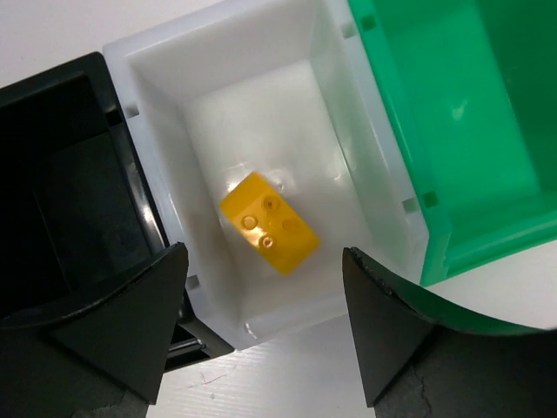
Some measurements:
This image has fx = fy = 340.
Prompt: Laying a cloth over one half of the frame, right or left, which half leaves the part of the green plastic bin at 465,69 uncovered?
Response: left

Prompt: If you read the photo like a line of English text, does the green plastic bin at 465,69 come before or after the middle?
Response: after

